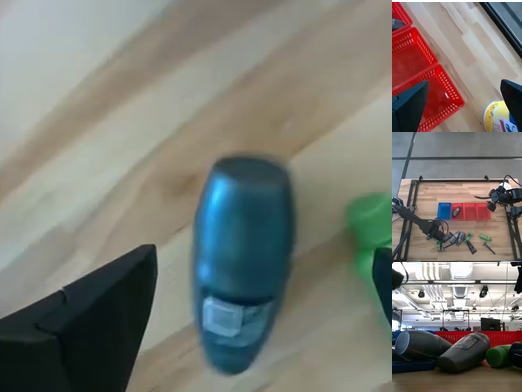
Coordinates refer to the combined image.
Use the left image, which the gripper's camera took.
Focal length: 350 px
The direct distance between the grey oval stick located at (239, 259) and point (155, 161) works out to 7.0cm.
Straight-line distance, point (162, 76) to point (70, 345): 13.2cm.
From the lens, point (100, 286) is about 7.8cm away.
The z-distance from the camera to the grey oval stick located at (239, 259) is 13.9cm.
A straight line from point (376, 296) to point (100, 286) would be 14.3cm long.
